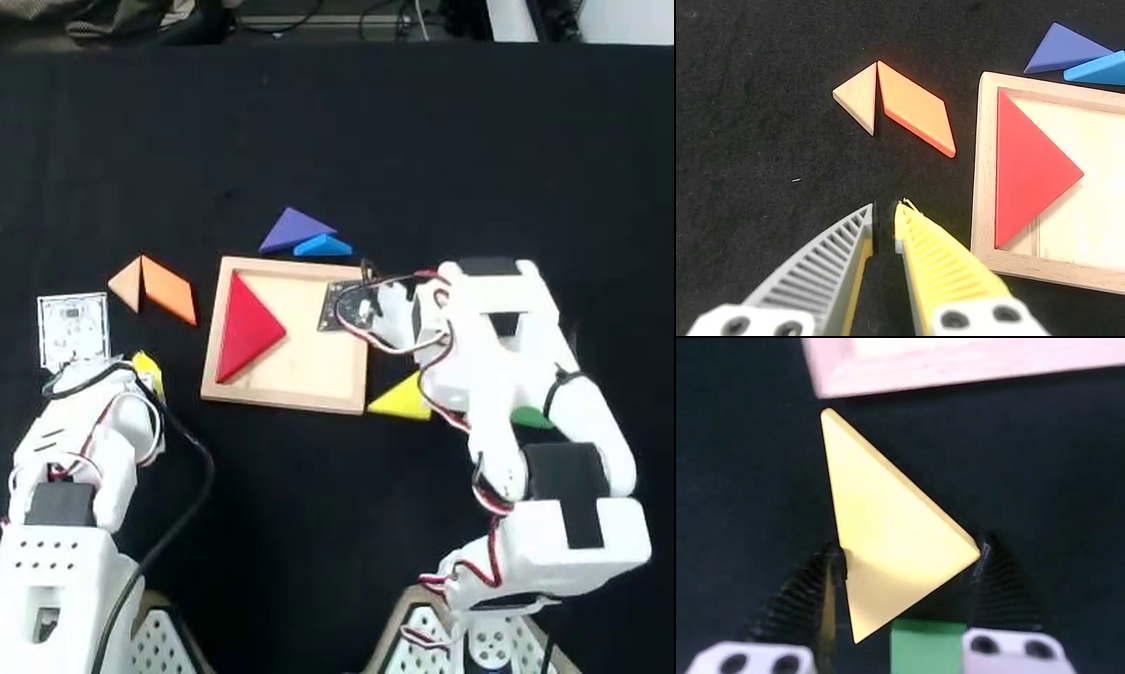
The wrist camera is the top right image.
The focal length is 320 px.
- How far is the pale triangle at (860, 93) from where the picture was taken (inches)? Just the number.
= 7.5
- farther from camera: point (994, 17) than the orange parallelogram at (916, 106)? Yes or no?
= Yes
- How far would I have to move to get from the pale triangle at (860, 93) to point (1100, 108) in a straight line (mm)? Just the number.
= 152
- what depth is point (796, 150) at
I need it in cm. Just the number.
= 17.9
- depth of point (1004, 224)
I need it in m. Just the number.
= 0.165
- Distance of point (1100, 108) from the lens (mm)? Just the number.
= 203
